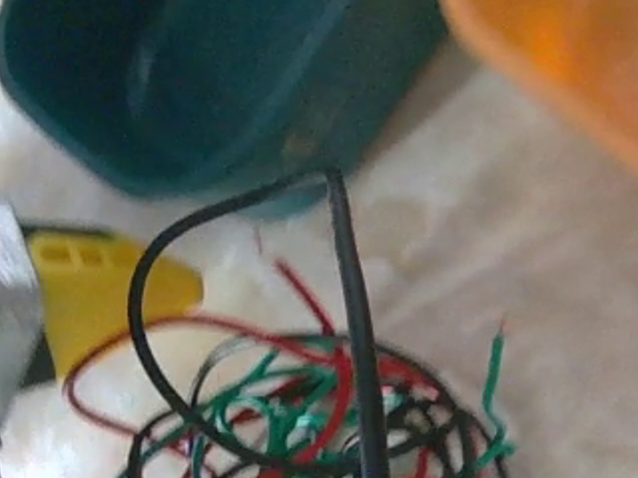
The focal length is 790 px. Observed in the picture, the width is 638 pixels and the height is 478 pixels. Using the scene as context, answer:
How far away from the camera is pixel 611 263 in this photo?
0.23 meters

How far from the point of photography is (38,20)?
1.089 ft

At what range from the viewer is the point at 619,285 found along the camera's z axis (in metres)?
0.23

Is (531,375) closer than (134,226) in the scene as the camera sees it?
Yes

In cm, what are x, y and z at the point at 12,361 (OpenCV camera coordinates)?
(-6.7, 2.7, 17.6)

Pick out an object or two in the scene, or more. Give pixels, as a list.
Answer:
- black cable (361,401)

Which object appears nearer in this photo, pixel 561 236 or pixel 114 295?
pixel 561 236

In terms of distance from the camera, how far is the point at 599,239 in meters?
0.24

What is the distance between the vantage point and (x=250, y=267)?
30.9cm

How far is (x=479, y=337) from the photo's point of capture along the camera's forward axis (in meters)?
0.25

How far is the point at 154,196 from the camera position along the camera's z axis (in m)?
0.26

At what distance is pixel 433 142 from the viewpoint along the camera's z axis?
0.917 feet

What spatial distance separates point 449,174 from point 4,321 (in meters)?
0.16

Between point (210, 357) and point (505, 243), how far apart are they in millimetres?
123

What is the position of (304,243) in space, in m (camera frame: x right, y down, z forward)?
(-0.005, 0.002, 0.297)

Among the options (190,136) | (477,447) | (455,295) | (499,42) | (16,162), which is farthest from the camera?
(16,162)

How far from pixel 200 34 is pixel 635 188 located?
0.20 m

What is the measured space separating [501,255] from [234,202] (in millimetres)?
91
